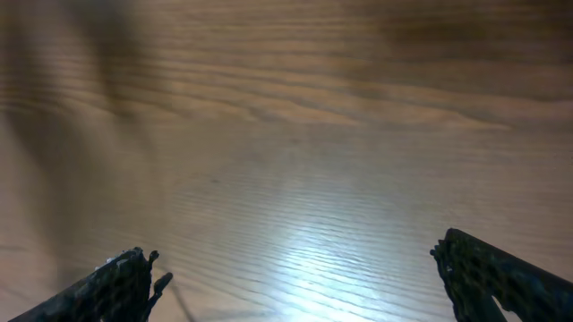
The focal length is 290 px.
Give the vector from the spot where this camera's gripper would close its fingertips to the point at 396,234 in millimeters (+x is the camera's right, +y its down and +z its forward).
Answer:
(92, 27, 142)

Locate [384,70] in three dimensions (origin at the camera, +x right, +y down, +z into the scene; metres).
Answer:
(0.082, -0.072, 0.235)

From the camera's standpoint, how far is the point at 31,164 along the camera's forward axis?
1.238ft

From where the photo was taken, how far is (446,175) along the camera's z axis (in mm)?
223

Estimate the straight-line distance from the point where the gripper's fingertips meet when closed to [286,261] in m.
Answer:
0.18

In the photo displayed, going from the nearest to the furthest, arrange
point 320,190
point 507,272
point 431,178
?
point 507,272
point 431,178
point 320,190

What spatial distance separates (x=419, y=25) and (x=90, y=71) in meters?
0.35

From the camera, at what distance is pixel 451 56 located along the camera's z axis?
21.9 cm

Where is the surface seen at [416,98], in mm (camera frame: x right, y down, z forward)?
(105, -48, 228)

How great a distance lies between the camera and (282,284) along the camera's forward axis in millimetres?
271

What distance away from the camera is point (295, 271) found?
26.6 centimetres

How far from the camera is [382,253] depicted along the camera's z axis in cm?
24.1

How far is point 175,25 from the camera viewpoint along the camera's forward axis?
0.30m

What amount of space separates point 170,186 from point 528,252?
316 millimetres

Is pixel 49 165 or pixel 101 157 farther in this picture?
pixel 49 165

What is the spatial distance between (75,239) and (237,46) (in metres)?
0.31

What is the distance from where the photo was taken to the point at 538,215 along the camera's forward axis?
205 mm

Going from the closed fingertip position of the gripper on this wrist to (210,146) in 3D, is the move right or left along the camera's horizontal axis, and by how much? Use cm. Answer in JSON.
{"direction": "left", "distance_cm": 7.2}

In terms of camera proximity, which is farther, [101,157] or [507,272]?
[101,157]

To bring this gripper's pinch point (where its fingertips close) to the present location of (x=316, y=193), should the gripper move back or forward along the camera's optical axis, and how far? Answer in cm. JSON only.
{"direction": "forward", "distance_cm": 16.2}

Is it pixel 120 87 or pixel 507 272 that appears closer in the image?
pixel 507 272

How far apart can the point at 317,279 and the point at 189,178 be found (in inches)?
6.29

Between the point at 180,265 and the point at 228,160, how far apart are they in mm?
127

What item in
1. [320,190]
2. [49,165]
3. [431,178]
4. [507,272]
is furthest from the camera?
[49,165]

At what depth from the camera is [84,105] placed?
34.3cm

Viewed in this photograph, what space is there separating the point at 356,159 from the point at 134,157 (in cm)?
24.0

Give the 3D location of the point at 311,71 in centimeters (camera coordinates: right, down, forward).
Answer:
(2.4, -7.7, 25.4)
